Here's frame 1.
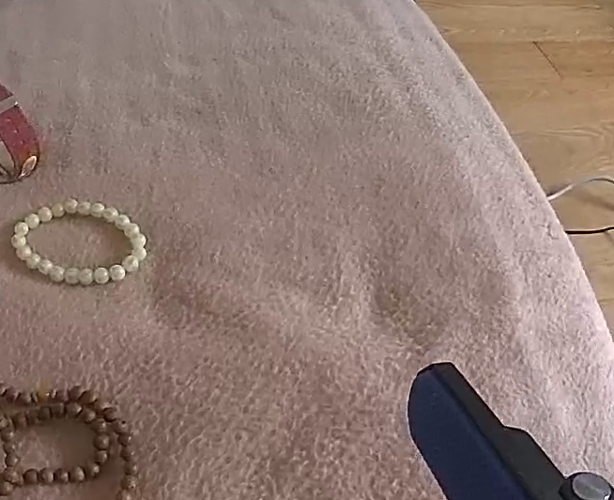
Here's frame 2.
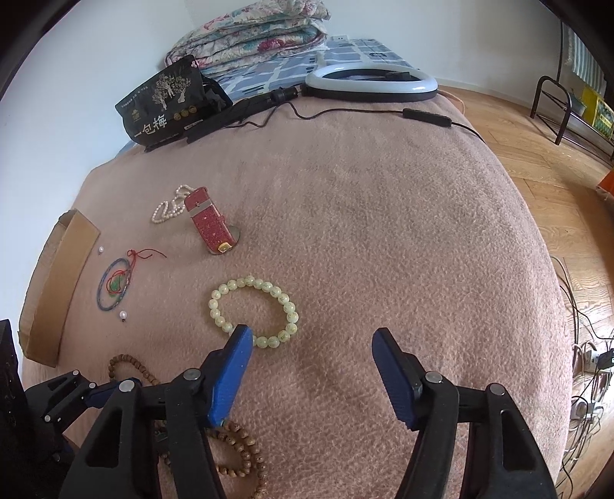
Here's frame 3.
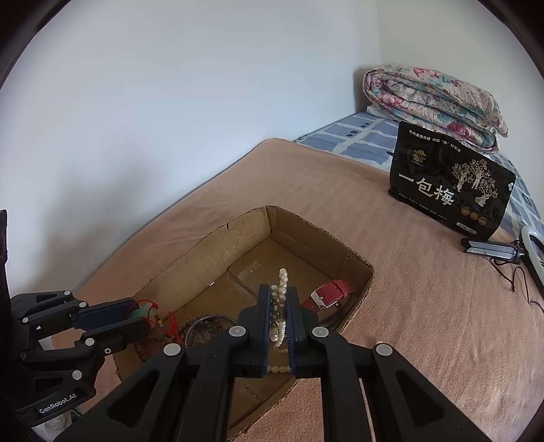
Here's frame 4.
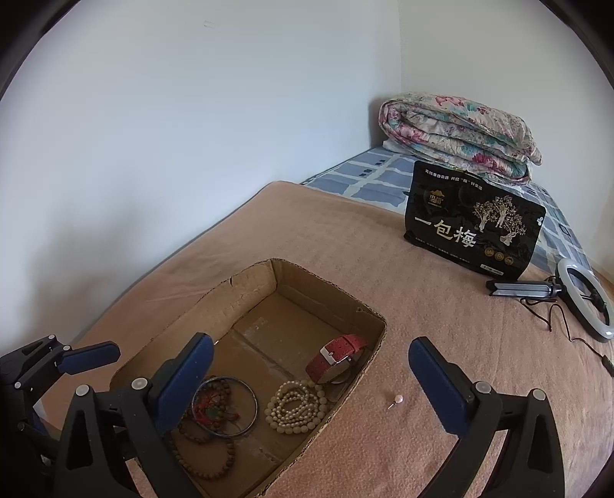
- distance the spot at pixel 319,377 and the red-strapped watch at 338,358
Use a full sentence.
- From the spot at pixel 319,377 to the red-strapped watch at 338,358 it is 0.026 metres.
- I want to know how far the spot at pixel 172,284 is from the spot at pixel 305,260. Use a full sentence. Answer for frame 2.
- Going straight from the spot at pixel 172,284 to the spot at pixel 305,260 covers 0.125 metres.
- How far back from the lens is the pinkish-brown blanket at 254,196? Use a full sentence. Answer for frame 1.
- Measured from the camera, the pinkish-brown blanket at 254,196 is 0.309 metres away.
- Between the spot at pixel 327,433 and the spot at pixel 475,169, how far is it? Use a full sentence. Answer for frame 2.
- Taking depth into account, the spot at pixel 475,169 and the spot at pixel 327,433 are 0.273 metres apart.
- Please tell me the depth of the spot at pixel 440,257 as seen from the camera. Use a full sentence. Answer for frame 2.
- The z-distance from the camera to the spot at pixel 440,257 is 0.154 metres.
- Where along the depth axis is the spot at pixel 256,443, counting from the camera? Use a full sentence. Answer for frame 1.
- The camera depth at the spot at pixel 256,443 is 0.234 metres.
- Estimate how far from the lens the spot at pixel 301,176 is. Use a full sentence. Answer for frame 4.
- In camera coordinates, the spot at pixel 301,176 has a depth of 0.672 metres.
